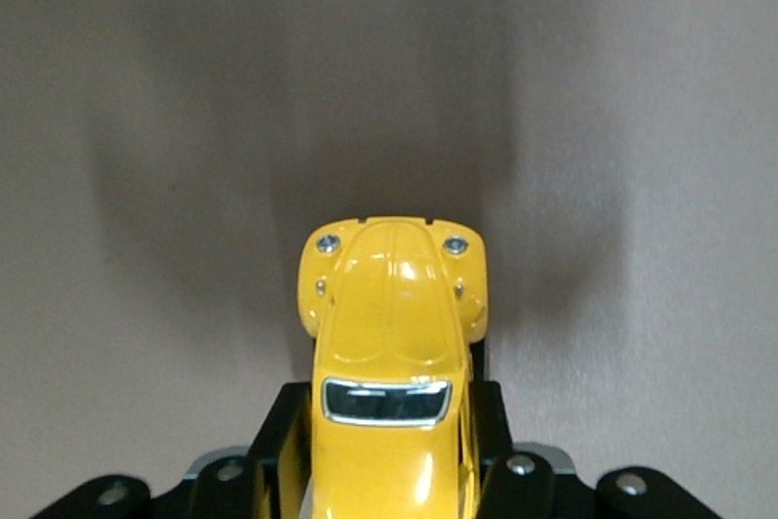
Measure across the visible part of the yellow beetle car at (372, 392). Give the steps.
Physical span ≈ 3.3 cm
Opposite edges: (312, 392), (468, 392)
Apparent span = 468 - 312 = 156 px
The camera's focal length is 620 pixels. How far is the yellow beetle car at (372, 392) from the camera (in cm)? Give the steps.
Depth = focal length · physical span / apparent span = 620 · 3.3 / 156 = 13.1 cm
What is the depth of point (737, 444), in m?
0.170
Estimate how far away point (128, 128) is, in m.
0.167
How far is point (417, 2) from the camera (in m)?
0.156
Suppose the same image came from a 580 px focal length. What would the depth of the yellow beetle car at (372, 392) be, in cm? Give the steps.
Depth = focal length · physical span / apparent span = 580 · 3.3 / 156 = 12.3 cm
